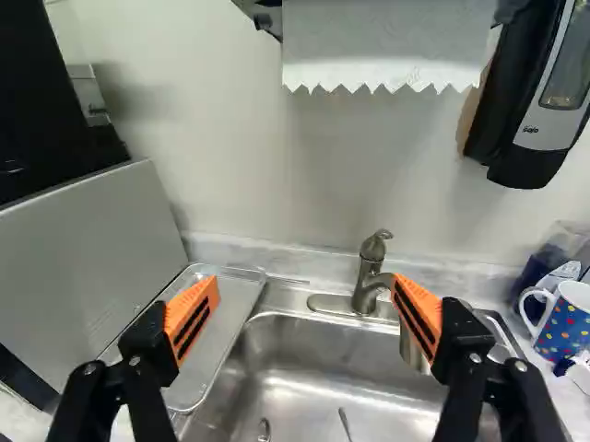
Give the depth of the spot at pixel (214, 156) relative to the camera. Approx. 50.9 centimeters.
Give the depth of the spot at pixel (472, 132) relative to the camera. Approx. 38.4 centimeters.
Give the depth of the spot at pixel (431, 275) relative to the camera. Approx. 52.9 centimeters.
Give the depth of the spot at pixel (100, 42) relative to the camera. Approx. 42.8 centimeters.
